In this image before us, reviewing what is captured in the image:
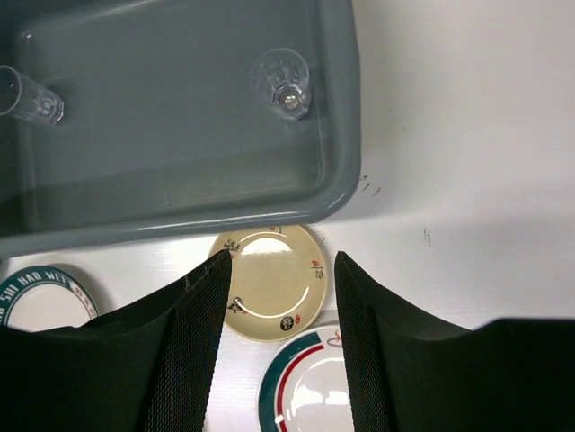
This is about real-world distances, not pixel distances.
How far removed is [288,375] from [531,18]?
1.614 ft

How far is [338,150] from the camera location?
0.281 meters

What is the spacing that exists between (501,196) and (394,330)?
382 millimetres

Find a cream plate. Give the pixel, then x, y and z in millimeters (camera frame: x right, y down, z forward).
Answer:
(269, 279), at (-31, 81, 433)

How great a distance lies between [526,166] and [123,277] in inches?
20.35

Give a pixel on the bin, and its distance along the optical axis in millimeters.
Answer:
[180,189], 460 millimeters

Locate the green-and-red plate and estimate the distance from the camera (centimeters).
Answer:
(310, 387), 41.8 centimeters

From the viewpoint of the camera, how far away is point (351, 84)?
0.917 feet

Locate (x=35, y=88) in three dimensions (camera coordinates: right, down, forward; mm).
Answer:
(-342, -164, 459)

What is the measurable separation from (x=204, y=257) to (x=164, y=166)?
0.432 feet

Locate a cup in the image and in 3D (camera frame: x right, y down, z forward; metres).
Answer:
(283, 85), at (-0.015, -0.155, 0.429)

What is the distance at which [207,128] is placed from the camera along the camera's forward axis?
17.97 inches

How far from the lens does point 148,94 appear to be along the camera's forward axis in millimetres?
477

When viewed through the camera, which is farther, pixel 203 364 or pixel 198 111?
pixel 198 111

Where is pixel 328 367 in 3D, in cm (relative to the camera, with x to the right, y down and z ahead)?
(3.9, 18.1, 41.3)

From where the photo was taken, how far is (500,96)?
0.391 meters

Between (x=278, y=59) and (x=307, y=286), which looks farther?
(x=307, y=286)

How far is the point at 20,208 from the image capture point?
1.627ft

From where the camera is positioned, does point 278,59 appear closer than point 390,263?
Yes

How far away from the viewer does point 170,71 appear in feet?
1.548

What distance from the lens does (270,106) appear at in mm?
435
